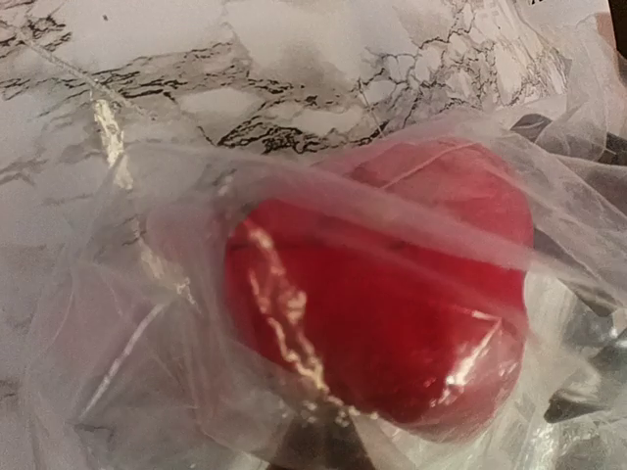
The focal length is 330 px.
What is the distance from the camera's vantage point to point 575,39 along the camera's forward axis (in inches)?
10.51

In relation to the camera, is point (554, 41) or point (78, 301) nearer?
point (78, 301)

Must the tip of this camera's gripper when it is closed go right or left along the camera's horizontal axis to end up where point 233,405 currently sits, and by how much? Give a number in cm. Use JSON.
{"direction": "left", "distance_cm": 2.7}

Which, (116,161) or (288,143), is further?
(288,143)

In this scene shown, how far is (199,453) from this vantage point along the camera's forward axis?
0.268 ft

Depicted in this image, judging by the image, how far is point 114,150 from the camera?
0.068m

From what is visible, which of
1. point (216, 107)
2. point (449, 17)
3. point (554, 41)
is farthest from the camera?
point (554, 41)

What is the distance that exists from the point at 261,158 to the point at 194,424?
0.081 metres

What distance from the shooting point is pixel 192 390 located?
0.082m

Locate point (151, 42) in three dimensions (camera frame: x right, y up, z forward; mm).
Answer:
(-45, 53, 70)

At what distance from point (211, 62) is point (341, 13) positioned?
6.2 centimetres

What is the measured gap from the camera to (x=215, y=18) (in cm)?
8.0

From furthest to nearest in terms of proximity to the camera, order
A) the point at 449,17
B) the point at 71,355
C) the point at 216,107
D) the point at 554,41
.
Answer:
the point at 554,41 > the point at 449,17 > the point at 216,107 > the point at 71,355

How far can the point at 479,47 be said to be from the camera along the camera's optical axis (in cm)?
18.3

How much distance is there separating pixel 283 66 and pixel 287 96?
11 millimetres

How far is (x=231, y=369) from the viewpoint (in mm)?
88

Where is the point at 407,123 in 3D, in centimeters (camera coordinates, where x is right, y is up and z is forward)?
(3.7, 5.0, 13.2)

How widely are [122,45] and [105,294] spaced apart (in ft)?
0.210

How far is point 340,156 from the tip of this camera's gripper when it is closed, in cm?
8.4

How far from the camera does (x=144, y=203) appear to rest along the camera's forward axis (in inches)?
2.89

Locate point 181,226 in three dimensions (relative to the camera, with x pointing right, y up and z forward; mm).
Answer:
(-35, 4, 80)

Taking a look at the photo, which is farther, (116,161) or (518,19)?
(518,19)

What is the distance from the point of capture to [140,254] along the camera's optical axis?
7.3 centimetres

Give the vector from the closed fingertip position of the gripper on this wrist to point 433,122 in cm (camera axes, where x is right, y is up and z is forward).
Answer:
(5.3, 10.9, 5.0)

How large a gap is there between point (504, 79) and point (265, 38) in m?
0.207

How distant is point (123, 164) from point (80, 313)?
0.125 ft

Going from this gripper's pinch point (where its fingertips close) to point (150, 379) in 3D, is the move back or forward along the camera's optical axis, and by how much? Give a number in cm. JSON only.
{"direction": "back", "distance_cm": 1.8}
